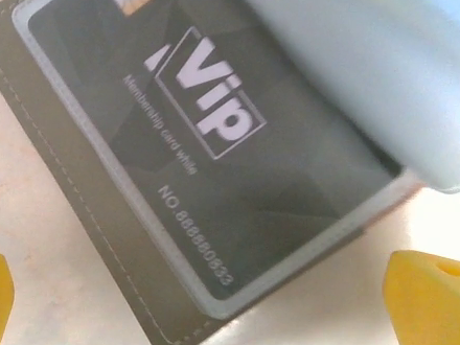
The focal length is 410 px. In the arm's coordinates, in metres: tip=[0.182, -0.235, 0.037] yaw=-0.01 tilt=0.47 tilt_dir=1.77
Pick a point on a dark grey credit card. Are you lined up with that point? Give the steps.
Dark grey credit card: pixel (244, 173)
Spot straight below the gripper: (201, 255)
Error right in the picture ≈ 0.011 m
Error up in the picture ≈ 0.022 m
Picture right, in the arm's axes = (cos(yaw), sin(yaw)) = (cos(-0.01), sin(-0.01)) = (1.000, -0.010)
Picture up, in the arm's axes = (-sin(yaw), cos(yaw)) = (0.010, 1.000)
Move = error right × picture right + error up × picture up = 0.011 × (1.000, -0.010) + 0.022 × (0.010, 1.000) = (0.011, 0.022) m
Target = tip + move = (0.182, -0.235) + (0.011, 0.022) = (0.193, -0.213) m
Length of the move = √(0.011² + 0.022²) = 0.025 m
Lined up (within 0.02 m)? 0.025 ≥ 0.02, so no
